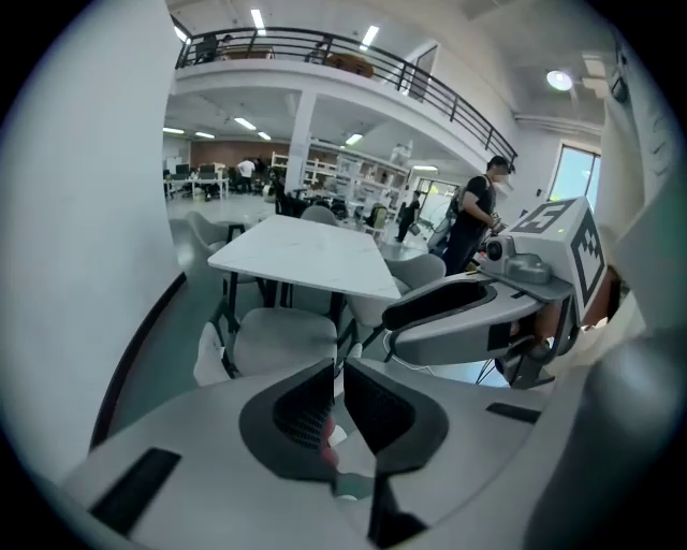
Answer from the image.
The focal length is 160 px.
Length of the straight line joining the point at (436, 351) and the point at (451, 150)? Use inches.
156.5 inches.

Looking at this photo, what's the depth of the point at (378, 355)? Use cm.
119.9 centimetres.

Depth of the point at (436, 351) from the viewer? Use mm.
83 millimetres.

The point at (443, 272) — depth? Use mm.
853 millimetres.

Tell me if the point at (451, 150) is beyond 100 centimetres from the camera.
Yes.

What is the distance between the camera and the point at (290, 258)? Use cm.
60.3 centimetres.

